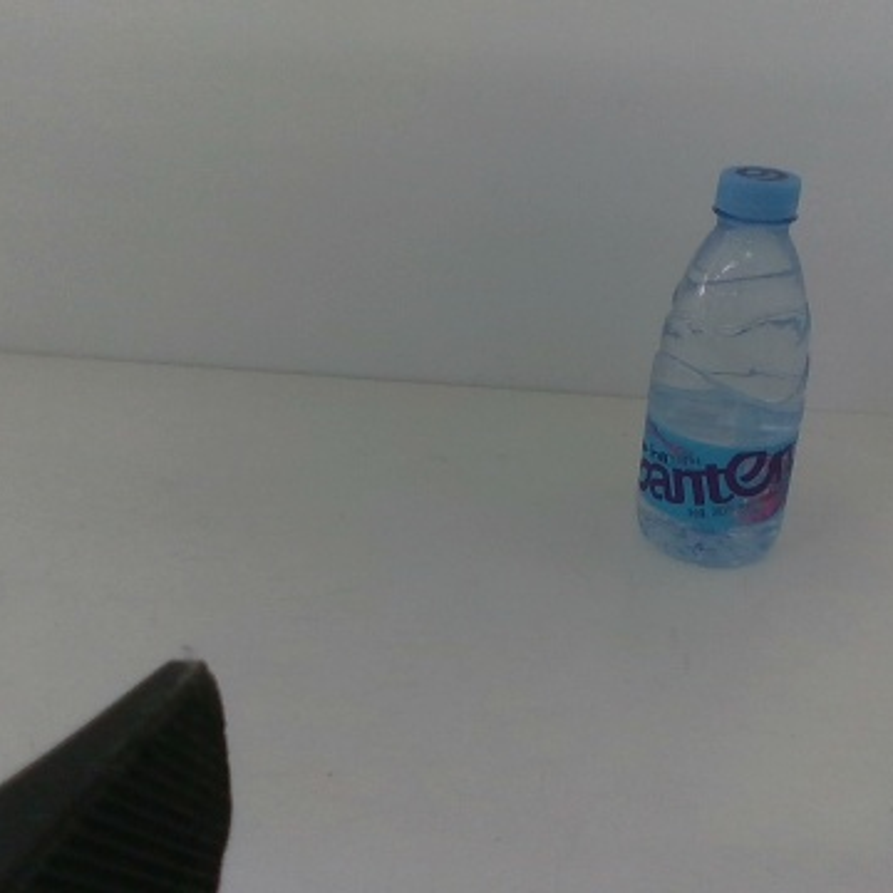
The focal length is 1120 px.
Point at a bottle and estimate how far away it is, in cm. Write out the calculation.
Location: (728, 380)
Edge pixels: (705, 564), (755, 168)
Span in pixels = √((755 − 705)² + (564 − 168)²) = 399 px
Actual span ≈ 16.7 cm
Distance = focal length × actual span / span in pixels = 1120 × 16.7 / 399 = 46.9 cm
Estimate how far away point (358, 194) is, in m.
0.610
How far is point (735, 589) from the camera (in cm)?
48.3
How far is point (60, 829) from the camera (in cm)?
8.2
